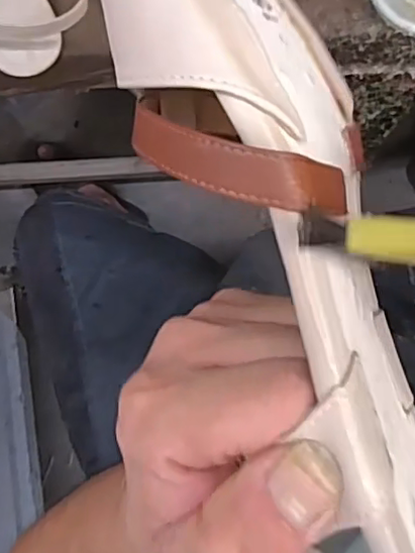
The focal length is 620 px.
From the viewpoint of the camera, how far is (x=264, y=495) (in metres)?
0.153

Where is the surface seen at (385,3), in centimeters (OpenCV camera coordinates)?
(12.0, -18.3, 38.3)

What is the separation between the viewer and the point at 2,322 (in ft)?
3.397

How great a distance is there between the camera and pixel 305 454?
155 mm

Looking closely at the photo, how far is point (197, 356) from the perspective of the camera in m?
0.177

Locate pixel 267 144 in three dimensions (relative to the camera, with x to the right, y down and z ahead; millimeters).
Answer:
(14, -31, 138)

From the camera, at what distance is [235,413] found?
159 millimetres

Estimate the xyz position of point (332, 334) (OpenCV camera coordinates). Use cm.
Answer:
(3.0, 1.3, 15.2)

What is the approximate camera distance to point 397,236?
0.137m

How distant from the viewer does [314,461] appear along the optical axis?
0.155 m

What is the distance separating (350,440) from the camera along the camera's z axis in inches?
6.09

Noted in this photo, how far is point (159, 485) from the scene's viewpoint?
17.2 cm
